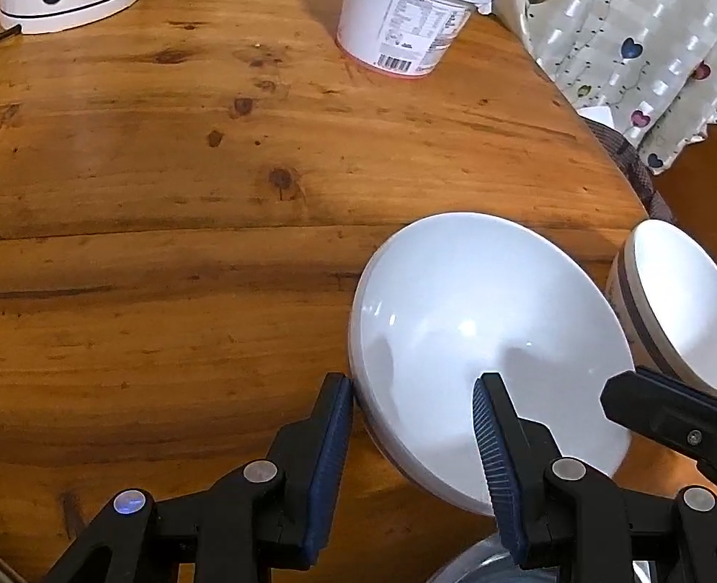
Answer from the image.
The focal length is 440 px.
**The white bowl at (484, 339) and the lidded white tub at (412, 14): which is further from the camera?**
lidded white tub

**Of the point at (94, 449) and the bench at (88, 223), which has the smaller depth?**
point at (94, 449)

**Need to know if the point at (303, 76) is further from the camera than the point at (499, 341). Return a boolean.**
true

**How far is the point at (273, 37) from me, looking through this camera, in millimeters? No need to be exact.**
305

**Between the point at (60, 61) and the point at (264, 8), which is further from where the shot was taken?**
point at (264, 8)

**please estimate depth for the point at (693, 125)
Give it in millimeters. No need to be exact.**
664

